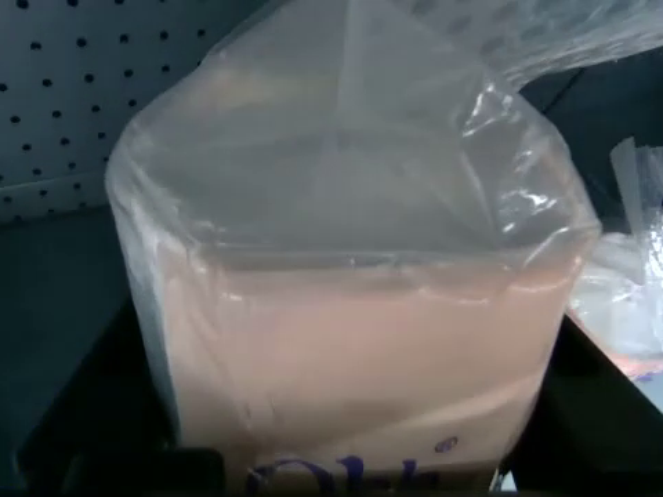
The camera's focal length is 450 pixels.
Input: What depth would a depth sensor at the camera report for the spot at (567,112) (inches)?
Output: 25.6 inches.
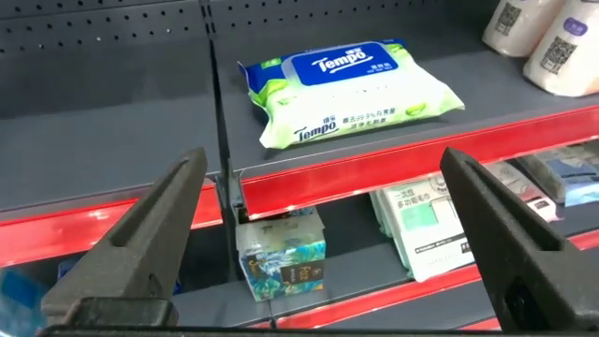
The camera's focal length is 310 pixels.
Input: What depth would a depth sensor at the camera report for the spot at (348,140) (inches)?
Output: 11.8 inches.
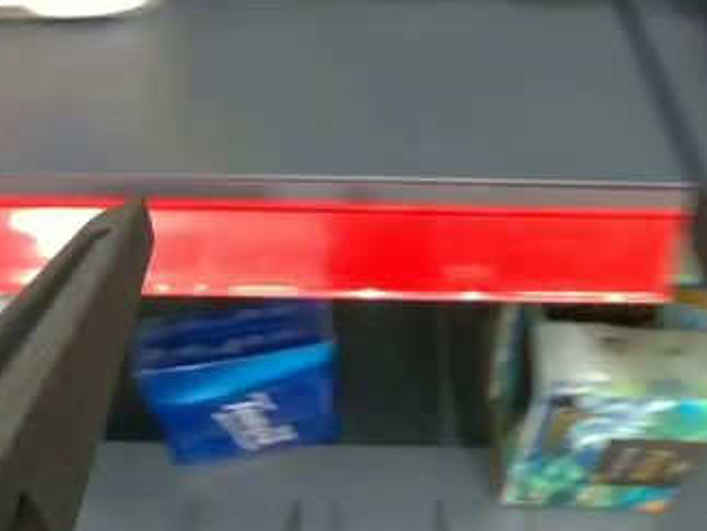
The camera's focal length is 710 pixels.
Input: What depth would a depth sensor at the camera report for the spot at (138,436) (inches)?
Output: 26.3 inches.
